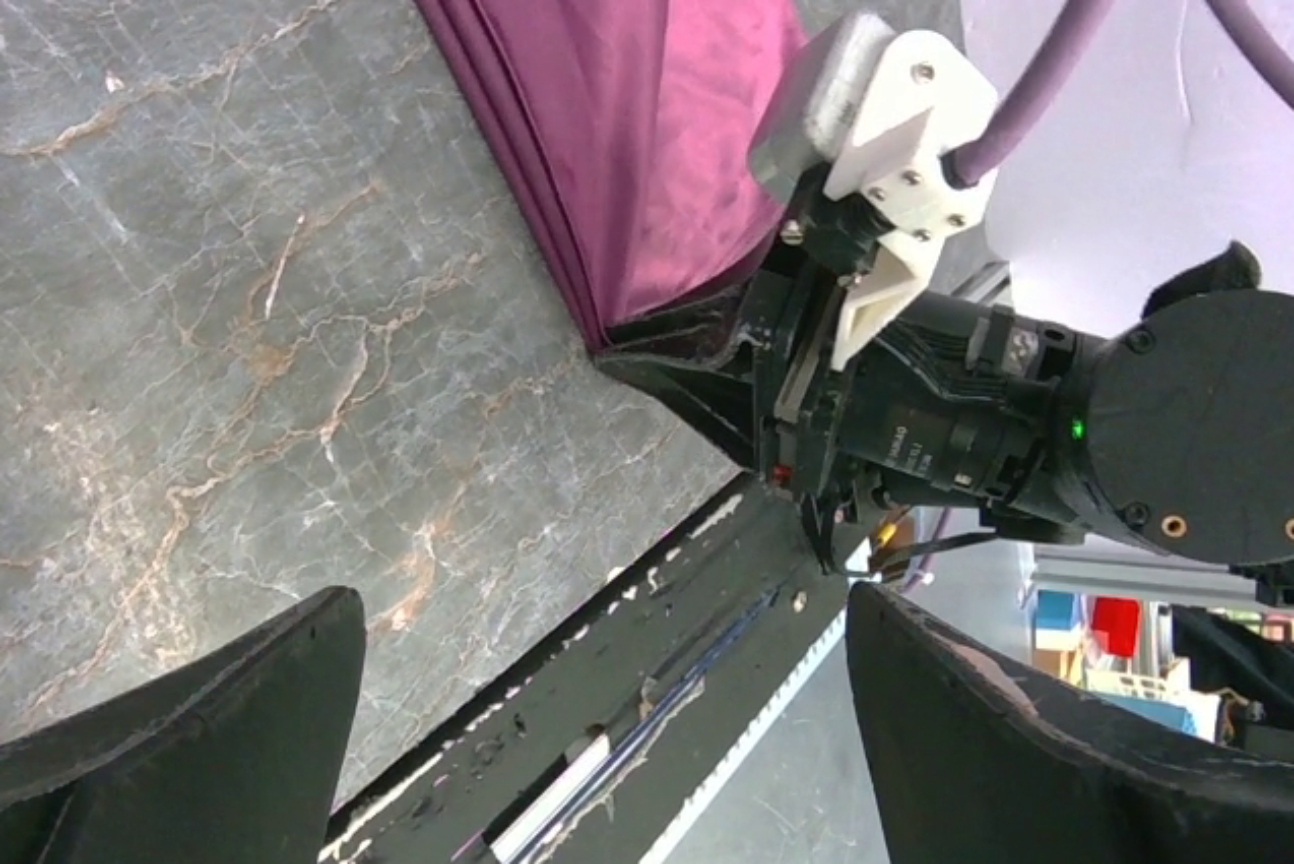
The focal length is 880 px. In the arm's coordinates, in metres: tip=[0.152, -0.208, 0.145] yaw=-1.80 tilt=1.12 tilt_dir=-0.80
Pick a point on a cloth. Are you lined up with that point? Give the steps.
Cloth: pixel (618, 90)
Going straight down, the gripper lands at: (222, 550)
Offset right in the image ≈ 0.163 m
Offset up in the image ≈ 0.177 m
Image right, in the arm's axes = (cos(yaw), sin(yaw)) = (cos(-1.80), sin(-1.80)) = (-0.227, -0.974)
Image up, in the arm's axes = (-sin(yaw), cos(yaw)) = (0.974, -0.227)
Move = offset right × image right + offset up × image up = 0.163 × (-0.227, -0.974) + 0.177 × (0.974, -0.227) = (0.135, -0.199) m
Target = tip + move = (0.152, -0.208) + (0.135, -0.199) = (0.287, -0.407) m
Length of the move = √(0.135² + (-0.199)²) = 0.240 m
Lined up (within 0.02 m)? 0.240 ≥ 0.02, so no
